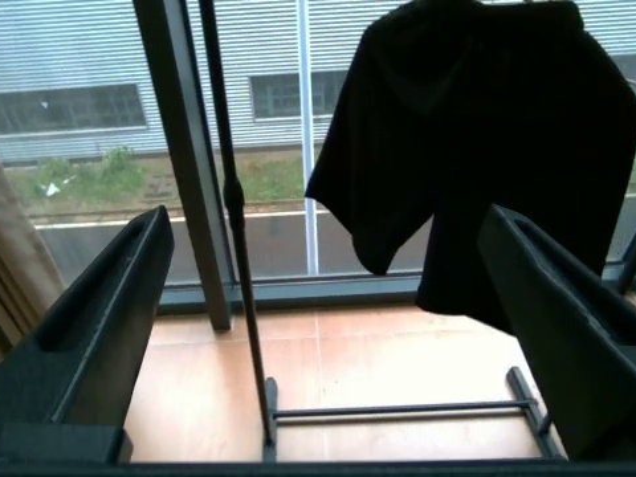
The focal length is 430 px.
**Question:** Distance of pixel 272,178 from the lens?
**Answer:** About 1.211 metres.

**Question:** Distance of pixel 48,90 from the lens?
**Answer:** About 0.988 metres.

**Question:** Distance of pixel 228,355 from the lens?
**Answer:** About 1.297 metres.

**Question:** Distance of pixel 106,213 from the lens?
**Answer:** About 1.222 metres.

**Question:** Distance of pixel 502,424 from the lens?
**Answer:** About 1.148 metres.

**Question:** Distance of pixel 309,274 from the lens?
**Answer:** About 1.462 metres.

